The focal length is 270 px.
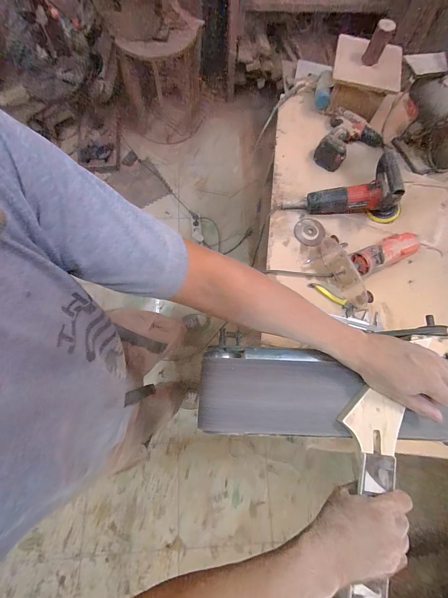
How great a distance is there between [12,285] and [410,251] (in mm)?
811

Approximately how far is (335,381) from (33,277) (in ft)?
1.272

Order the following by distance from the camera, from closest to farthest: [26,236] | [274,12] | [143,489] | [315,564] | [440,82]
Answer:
[26,236] < [315,564] < [440,82] < [143,489] < [274,12]

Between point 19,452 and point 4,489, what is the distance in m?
0.026

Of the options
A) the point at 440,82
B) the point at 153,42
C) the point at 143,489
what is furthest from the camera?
the point at 153,42

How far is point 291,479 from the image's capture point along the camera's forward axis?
1.161 metres

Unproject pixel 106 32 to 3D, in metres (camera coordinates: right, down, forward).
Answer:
(-0.553, -1.256, 1.256)

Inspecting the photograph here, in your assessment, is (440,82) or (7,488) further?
(440,82)

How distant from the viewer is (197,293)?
304mm

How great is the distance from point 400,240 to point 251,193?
104.6 cm

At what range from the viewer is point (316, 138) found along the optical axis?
2.819ft

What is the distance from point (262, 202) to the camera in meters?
1.561

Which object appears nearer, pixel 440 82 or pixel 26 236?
pixel 26 236

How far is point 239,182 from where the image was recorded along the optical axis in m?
1.608

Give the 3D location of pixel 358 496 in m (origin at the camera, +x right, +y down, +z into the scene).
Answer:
(0.173, 0.253, 0.342)

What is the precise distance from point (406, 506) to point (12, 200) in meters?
0.516

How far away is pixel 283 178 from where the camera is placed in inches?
32.55

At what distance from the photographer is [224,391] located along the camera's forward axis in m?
0.383

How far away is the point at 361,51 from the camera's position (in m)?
0.811

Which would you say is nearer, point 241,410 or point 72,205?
point 72,205

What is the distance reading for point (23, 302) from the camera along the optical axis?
205 millimetres

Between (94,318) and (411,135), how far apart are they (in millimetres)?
1010

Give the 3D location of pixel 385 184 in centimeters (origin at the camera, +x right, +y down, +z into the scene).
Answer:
(42.1, -29.7, 69.2)
